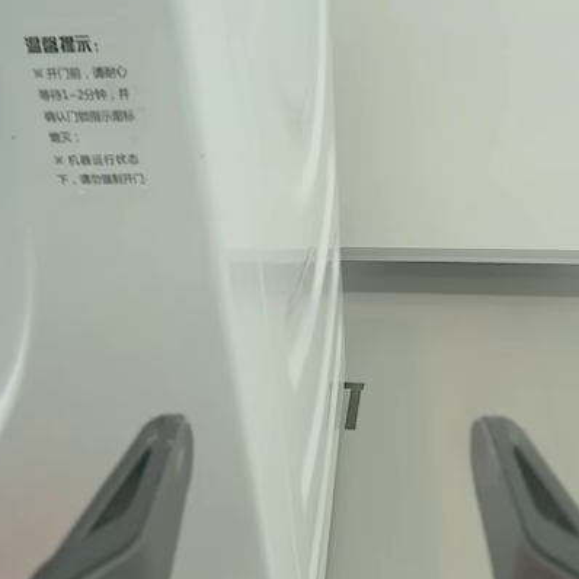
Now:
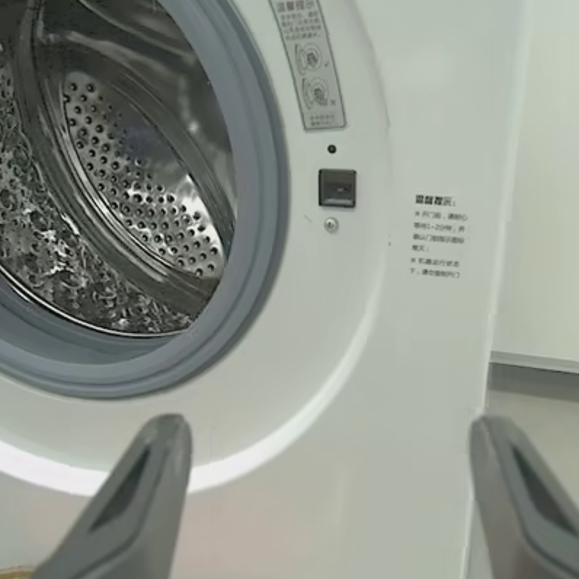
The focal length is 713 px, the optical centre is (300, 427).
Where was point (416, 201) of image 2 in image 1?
[30, 50]
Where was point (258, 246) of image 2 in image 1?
out of view
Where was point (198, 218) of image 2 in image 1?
out of view
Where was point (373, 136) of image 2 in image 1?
out of view
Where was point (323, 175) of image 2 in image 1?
out of view
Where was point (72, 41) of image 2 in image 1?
out of view
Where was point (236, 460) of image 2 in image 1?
out of view
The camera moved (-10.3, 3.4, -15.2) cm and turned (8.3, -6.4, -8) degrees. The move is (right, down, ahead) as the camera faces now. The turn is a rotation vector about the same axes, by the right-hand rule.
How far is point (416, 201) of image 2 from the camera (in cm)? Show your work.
In image 1: (30, 50)
Lens distortion: small
Without the rotation = (30, 50) rotated by (-8.3, 6.4, 8) degrees = (174, 158)
Shift in x = 174 − 416 = -242 px
Pixels from centre = 174 − 300 = -126 px
Depth = (focal length × move right − pixels from centre × move ahead) ÷ shift = (713 × (-10.3) − (-126) × (-15.2)) ÷ (-242) = (-7343.9 − 1915.2) ÷ (-242) = -9259.1 ÷ (-242) = 38.3 cm
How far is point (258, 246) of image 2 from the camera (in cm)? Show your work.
In image 1: out of view, so can't triangulate
Depth ≈ 43.5 cm
